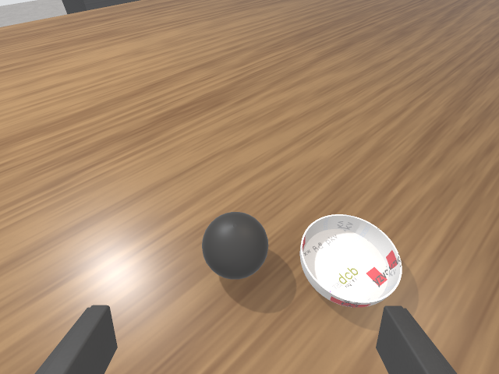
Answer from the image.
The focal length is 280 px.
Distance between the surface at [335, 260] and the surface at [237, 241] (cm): 7.7 cm
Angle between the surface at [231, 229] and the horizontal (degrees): 9 deg
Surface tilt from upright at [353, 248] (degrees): 90 deg
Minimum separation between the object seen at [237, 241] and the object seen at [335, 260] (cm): 2.2 cm
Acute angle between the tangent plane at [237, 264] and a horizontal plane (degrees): 64 deg
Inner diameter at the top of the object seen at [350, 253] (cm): 6.2 cm
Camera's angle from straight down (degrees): 43 deg
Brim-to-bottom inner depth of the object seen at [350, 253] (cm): 1.4 cm
